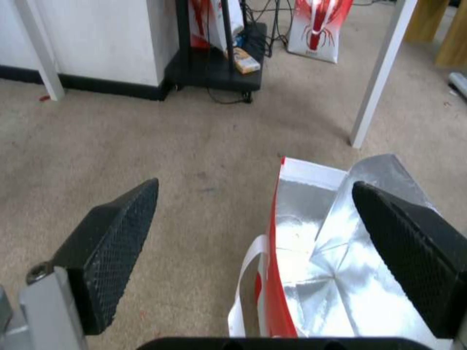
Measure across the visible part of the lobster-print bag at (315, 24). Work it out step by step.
Actual span ≈ 24.7 cm
Edge pixels: (293, 19), (339, 30)
Span in pixels = √((339 − 293)² + (30 − 19)²) = 47 px
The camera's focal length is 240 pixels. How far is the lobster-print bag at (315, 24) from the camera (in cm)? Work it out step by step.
Depth = focal length × actual span ÷ span in pixels = 240 × 24.7 ÷ 47 = 126.1 cm
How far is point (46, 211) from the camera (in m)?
0.621
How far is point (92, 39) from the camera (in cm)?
88.9
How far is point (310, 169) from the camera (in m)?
0.323
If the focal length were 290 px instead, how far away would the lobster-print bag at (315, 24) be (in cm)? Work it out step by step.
Depth = focal length × actual span ÷ span in pixels = 290 × 24.7 ÷ 47 = 152.4 cm
